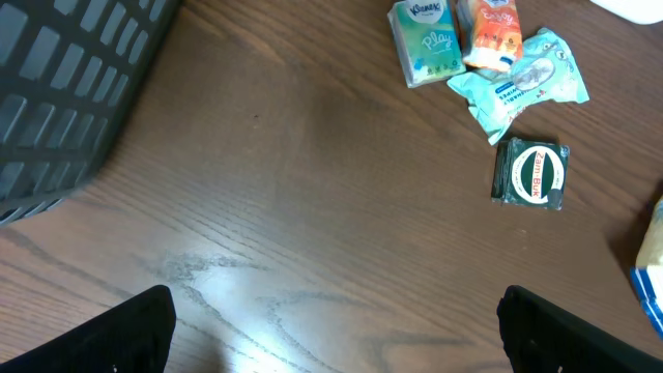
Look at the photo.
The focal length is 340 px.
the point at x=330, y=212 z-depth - 32 cm
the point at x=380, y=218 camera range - 33 cm
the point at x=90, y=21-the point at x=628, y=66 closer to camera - The point at x=90, y=21
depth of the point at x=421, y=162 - 33 cm
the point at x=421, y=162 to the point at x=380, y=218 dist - 7 cm
